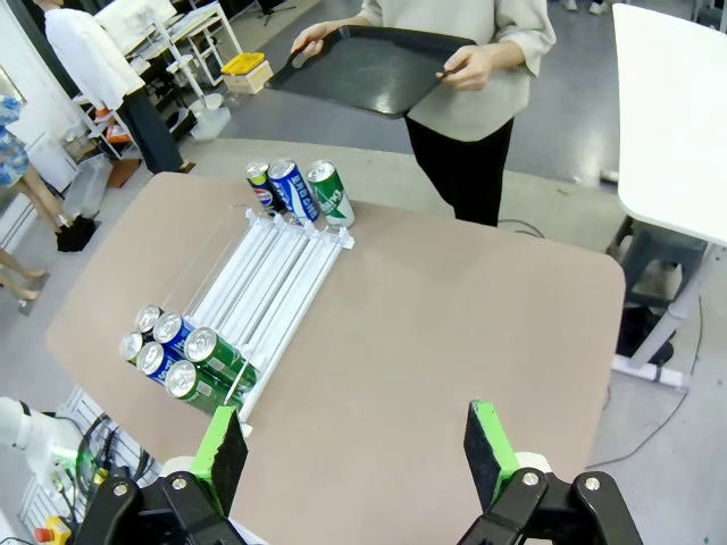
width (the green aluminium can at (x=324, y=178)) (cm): 4.6
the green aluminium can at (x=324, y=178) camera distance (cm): 65.4
